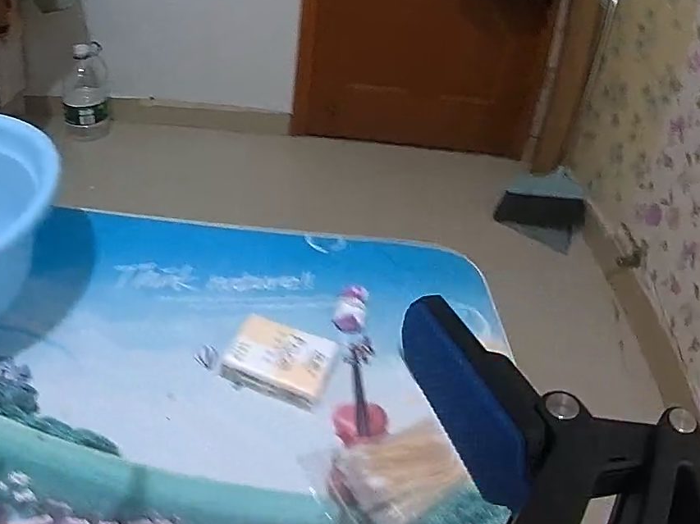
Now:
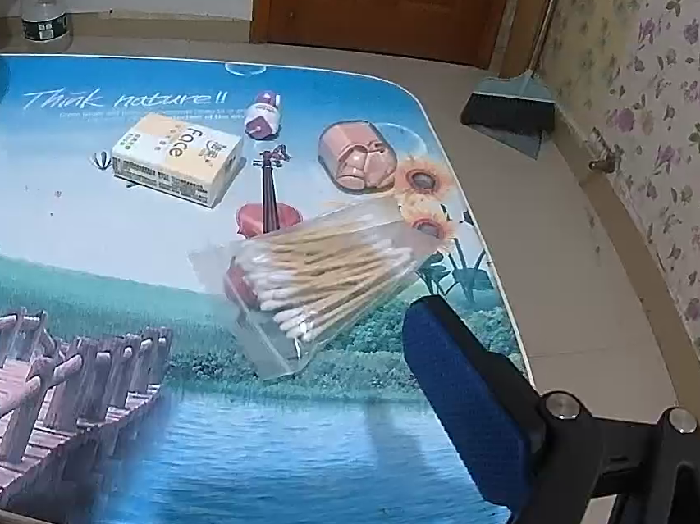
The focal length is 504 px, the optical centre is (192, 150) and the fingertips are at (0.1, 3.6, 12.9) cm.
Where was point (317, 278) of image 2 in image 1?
[404, 483]
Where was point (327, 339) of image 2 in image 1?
out of view
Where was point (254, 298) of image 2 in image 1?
[353, 499]
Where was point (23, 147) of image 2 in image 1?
[126, 336]
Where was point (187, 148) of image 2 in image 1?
[293, 359]
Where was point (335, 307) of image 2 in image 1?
[418, 505]
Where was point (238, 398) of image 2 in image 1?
out of view
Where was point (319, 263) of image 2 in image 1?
[406, 470]
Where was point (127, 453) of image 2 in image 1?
out of view
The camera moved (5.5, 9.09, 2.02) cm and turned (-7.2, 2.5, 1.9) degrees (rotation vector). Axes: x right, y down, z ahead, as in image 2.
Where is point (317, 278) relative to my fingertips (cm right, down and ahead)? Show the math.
Same point in image 1: (404, 483)
Lens distortion: too large to triangulate
Estimated depth ≈ 21.3 cm
Right of the camera ≈ 5.5 cm
Down from the camera ≈ 5.7 cm
From the fingertips = (right, down, depth) - fingertips = (5.5, 5.7, 21.3) - (0.1, 3.6, 12.9) = (5.4, 2.1, 8.4) cm
Between the fingers? no
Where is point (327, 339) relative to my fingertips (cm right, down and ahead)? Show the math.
Same point in image 1: out of view, so can't triangulate
Estimated depth ≈ 19.6 cm
Right of the camera ≈ 5.7 cm
Down from the camera ≈ 8.0 cm
From the fingertips = (right, down, depth) - fingertips = (5.7, 8.0, 19.6) - (0.1, 3.6, 12.9) = (5.6, 4.4, 6.7) cm
Between the fingers? no
